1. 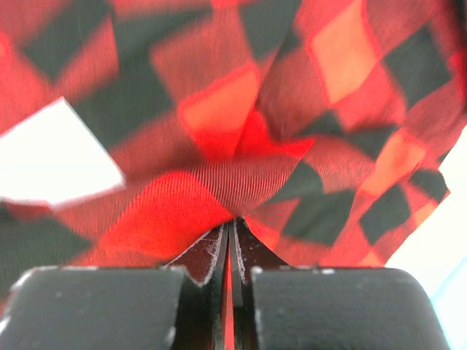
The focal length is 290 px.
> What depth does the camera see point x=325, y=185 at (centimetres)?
The camera depth at point x=325, y=185 is 16.0 centimetres.
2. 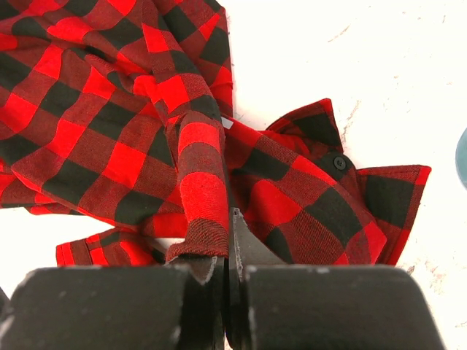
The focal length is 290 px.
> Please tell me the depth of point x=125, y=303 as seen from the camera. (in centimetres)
Point x=125, y=303 appears at a camera distance of 3.2 centimetres.
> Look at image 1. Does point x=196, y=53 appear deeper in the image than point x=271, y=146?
no
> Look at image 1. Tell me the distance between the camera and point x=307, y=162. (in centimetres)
The camera is separated from point x=307, y=162 by 15.5 centimetres.
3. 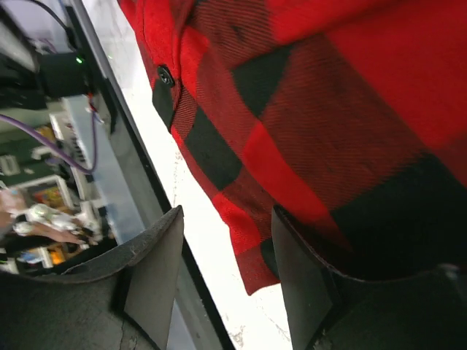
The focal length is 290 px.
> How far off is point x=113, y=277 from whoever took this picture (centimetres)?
From where the picture was taken, point x=113, y=277 is about 6.5 centimetres away.
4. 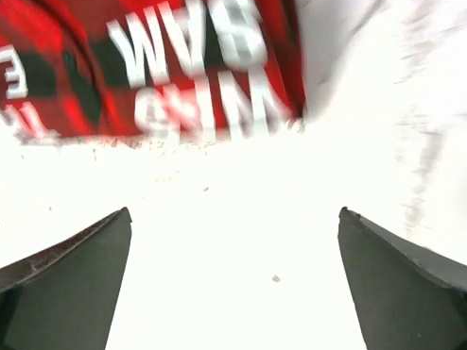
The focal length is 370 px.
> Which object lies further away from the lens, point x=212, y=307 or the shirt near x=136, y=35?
Given point x=212, y=307 and the shirt near x=136, y=35, the farther one from the lens is point x=212, y=307.
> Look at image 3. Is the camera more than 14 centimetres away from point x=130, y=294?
no
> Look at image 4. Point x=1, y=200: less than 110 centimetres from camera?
yes
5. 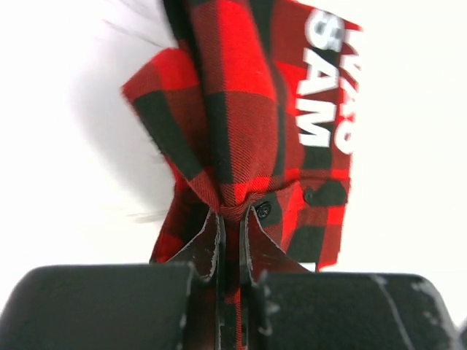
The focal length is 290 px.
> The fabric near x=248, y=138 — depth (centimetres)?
The camera sees the fabric near x=248, y=138 at a depth of 12.5 centimetres.
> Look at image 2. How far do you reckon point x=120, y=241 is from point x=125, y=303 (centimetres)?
A straight line from point x=120, y=241 to point x=125, y=303 would be 27.1 centimetres long.
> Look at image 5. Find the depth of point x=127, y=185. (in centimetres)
The camera sees point x=127, y=185 at a depth of 26.7 centimetres.
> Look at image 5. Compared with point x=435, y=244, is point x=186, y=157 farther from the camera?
no
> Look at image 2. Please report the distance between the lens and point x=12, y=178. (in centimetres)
The estimated depth of point x=12, y=178 from the camera is 31.5 centimetres.
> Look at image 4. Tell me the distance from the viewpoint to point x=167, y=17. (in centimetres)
The camera sees point x=167, y=17 at a depth of 20.1 centimetres.
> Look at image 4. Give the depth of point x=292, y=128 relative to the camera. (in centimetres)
The distance between the camera and point x=292, y=128 comes out to 24.4 centimetres.
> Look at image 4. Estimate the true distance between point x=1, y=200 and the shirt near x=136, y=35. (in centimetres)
The estimated distance from the shirt near x=136, y=35 to point x=1, y=200 is 34.3 centimetres.
